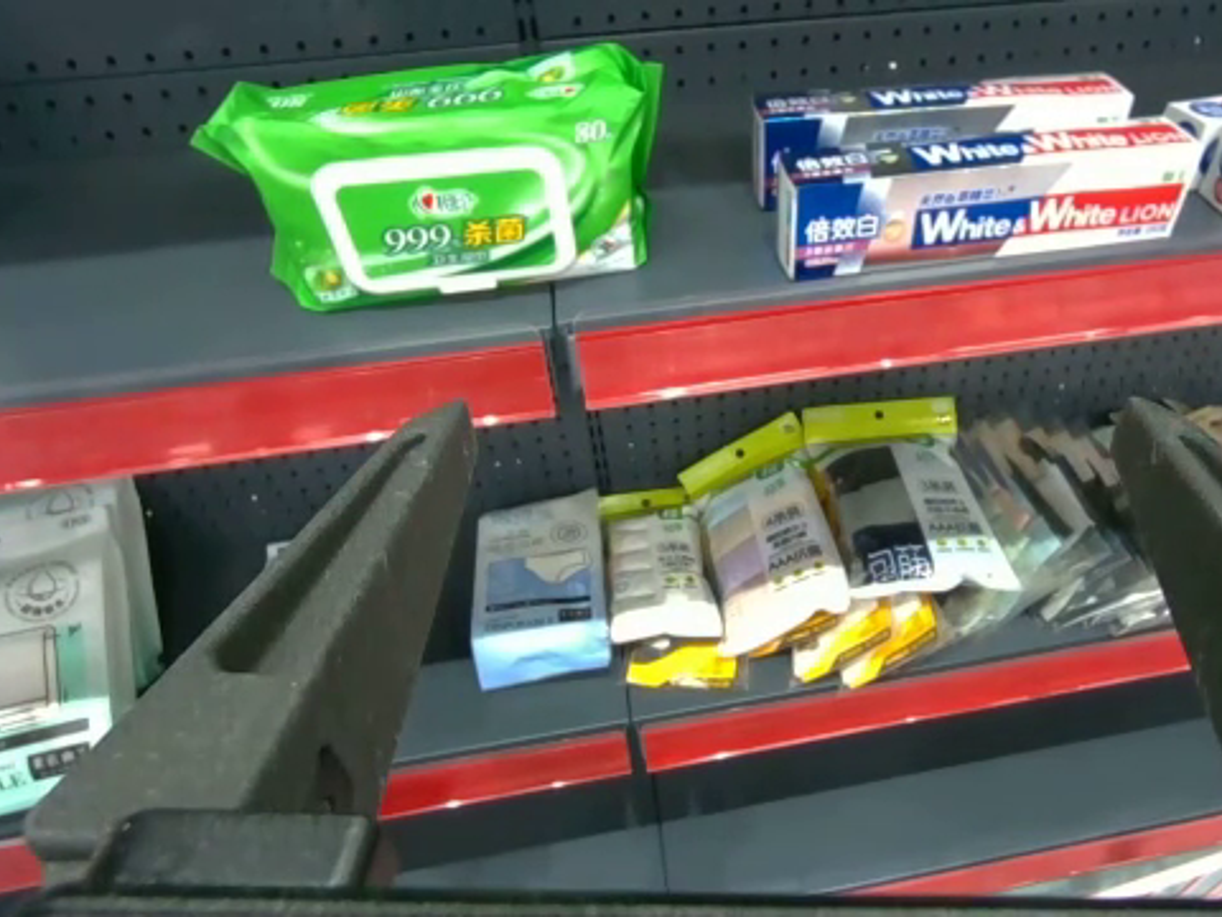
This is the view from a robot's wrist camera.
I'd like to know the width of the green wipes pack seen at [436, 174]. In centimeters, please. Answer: My estimate is 10.6 cm.
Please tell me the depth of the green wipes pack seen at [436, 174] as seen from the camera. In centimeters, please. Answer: Close to 38.3 cm.
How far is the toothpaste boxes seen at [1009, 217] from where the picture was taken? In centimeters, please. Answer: 43.3 cm from the camera.
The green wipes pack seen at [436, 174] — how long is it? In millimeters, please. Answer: That's around 181 mm.
